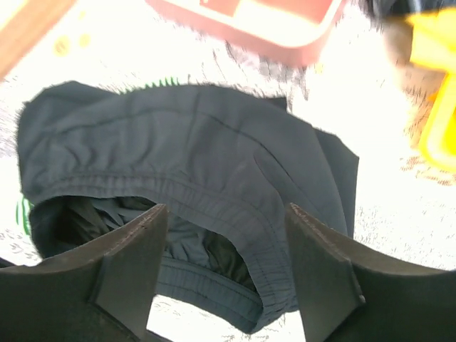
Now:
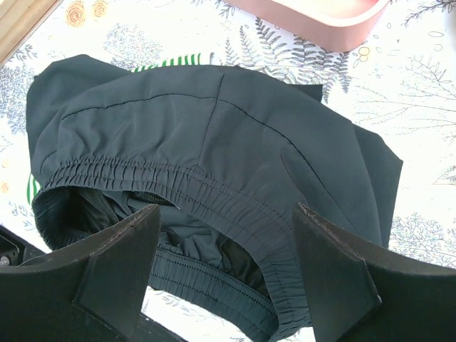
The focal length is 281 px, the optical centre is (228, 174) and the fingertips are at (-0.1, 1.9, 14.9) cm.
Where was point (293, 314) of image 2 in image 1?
[275, 297]
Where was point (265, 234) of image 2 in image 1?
[244, 225]
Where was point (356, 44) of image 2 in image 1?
[311, 60]
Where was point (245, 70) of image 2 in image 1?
[219, 87]
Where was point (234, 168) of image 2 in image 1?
[214, 171]
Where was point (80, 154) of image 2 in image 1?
[72, 167]
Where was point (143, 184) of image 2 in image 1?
[133, 190]
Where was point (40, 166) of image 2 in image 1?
[31, 184]
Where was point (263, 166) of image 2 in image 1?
[240, 167]
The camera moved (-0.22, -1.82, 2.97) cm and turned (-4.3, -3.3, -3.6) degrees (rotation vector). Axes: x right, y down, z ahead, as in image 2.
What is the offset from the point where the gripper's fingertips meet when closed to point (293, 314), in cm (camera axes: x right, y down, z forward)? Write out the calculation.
Same point in image 1: (275, 297)
Lens distortion: small
Without the rotation = (275, 297) rotated by (4.3, 3.3, 3.6) degrees = (283, 277)
Shift in y = 277 - 314 = -37 px
Pixels from centre = 277 - 174 = 103 px
Depth = (focal length · move down - pixels from centre · move ahead) / shift = (281 · (-1.82) - 103 · 2.97) / (-37) = (-511.42 - 305.91) / (-37) = -817.33 / (-37) = 22.1 cm
Right of the camera ≈ 5.2 cm
Down from the camera ≈ 11.2 cm
Offset = (right, down, depth) - fingertips = (5.2, 11.2, 22.1) - (-0.1, 1.9, 14.9) = (5.3, 9.3, 7.2) cm
Between the fingers? no
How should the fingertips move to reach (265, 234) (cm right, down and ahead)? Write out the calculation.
Same point in image 1: (244, 225)
Lens distortion: small
Without the rotation = (244, 225) rotated by (4.3, 3.3, 3.6) degrees = (257, 205)
Shift in y = 205 - 234 = -29 px
Pixels from centre = 205 - 174 = 31 px
Depth = (focal length · move down - pixels from centre · move ahead) / shift = (281 · (-1.82) - 31 · 2.97) / (-29) = (-511.42 - 92.07) / (-29) = -603.49 / (-29) = 20.8 cm
Right of the camera = (x - centre x) · depth / focal length = (265 - 228) · 20.8 / 281 = 2.7 cm
Down from the camera = (y - centre y) · depth / focal length = (234 - 174) · 20.8 / 281 = 4.4 cm
Offset = (right, down, depth) - fingertips = (2.7, 4.4, 20.8) - (-0.1, 1.9, 14.9) = (2.8, 2.5, 5.9) cm
Between the fingers? no
